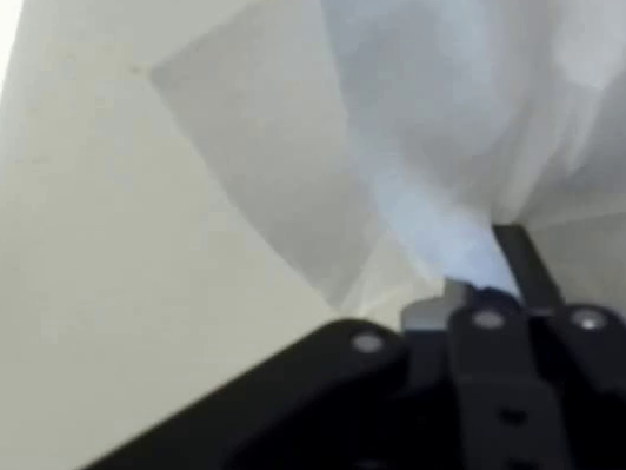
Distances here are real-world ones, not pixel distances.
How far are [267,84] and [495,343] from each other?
0.090m

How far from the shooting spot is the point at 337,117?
0.614ft

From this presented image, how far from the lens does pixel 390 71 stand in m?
0.171

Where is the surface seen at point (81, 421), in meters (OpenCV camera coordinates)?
(-0.061, 0.049, 0.234)

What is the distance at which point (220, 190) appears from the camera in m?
0.200

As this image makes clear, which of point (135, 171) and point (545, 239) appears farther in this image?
point (135, 171)

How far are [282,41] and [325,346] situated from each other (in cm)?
8.7

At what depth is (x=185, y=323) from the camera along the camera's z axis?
0.708 feet

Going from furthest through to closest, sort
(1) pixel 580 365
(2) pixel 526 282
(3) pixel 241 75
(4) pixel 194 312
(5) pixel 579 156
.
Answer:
(4) pixel 194 312, (3) pixel 241 75, (5) pixel 579 156, (2) pixel 526 282, (1) pixel 580 365

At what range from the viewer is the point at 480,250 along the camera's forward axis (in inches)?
6.09

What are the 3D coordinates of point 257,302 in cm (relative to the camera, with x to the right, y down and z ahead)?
(-1.3, 1.6, 20.9)

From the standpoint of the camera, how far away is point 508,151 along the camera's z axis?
16.5 cm

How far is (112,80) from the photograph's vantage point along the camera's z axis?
197 mm

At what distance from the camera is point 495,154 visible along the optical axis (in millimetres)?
165

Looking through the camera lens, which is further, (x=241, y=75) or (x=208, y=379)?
(x=208, y=379)

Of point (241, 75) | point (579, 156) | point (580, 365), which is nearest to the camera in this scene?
point (580, 365)

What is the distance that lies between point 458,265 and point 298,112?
0.055 metres

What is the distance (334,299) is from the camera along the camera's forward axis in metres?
0.203

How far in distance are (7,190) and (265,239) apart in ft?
0.217

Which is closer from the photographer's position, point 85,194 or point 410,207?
point 410,207

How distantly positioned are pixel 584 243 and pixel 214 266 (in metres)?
0.086

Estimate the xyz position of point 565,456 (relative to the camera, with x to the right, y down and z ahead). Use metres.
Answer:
(0.027, 0.023, 0.092)
